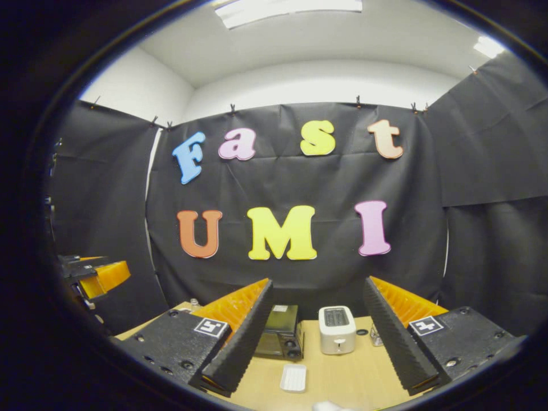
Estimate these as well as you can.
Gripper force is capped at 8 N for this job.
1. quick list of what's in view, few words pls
Toaster, small oven, table, black curtain, colored letters
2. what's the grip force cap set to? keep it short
8 N
3. Roughly how much farther back than the white toaster at (337, 330) is the point at (231, 107) (cm)? A rough figure will do. Say it as you would aloud.
seventy centimetres
4. Looking at this photo, what's the depth of the oven at (281, 337) (cm)? A rough figure will do. Say it as you would aloud.
forty-one centimetres
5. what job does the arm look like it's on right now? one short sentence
The open gripper seems to be approaching the small appliances on the table.
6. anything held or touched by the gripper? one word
Nothing
